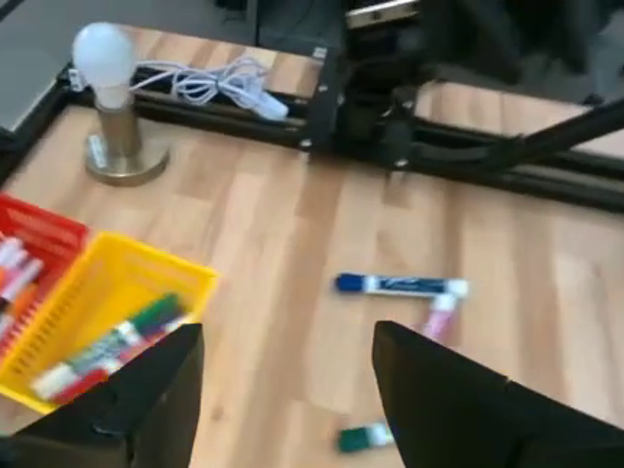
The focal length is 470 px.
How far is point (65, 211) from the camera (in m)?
0.492
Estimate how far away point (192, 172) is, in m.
0.529
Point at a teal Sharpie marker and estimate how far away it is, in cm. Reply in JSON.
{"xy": [123, 338], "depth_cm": 39.2}
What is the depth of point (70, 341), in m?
0.397
